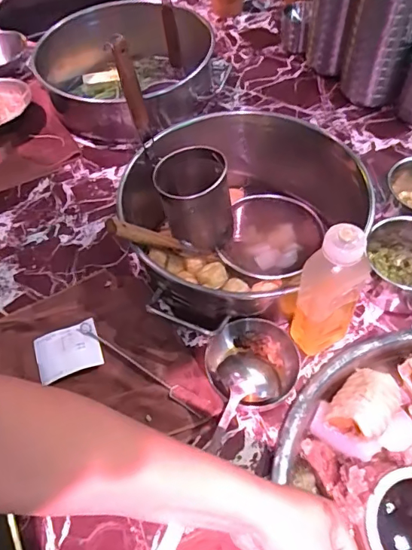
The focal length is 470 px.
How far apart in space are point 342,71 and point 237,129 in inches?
11.61

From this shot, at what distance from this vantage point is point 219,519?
38.9cm

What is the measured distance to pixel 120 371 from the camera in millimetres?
621

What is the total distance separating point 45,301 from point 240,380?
0.322m

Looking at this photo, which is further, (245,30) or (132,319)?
(245,30)

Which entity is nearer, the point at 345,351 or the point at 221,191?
the point at 345,351

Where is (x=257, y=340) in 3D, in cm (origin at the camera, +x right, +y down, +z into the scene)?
(6.8, 8.5, 62.2)

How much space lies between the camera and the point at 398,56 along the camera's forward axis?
0.828 meters

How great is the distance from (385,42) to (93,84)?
622 millimetres

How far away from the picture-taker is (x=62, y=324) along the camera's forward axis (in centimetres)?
66.6

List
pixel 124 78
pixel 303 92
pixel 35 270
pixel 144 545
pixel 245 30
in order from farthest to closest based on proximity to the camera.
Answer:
pixel 245 30 > pixel 303 92 > pixel 35 270 > pixel 124 78 > pixel 144 545

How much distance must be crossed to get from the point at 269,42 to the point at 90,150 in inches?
20.19

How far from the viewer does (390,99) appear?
892mm

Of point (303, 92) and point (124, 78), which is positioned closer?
point (124, 78)

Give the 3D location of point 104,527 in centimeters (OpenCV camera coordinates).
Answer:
(-11.3, 28.0, 53.0)

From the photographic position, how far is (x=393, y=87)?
86.9 centimetres

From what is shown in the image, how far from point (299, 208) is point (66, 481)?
0.636 meters

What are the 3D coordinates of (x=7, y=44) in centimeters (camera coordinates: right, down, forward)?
(-48.8, -56.6, 111.2)

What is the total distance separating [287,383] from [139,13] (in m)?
0.888

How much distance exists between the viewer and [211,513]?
38.4 centimetres

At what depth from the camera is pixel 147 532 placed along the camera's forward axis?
522 millimetres

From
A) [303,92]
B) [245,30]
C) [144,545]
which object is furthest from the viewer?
[245,30]

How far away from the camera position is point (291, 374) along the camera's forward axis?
608 millimetres
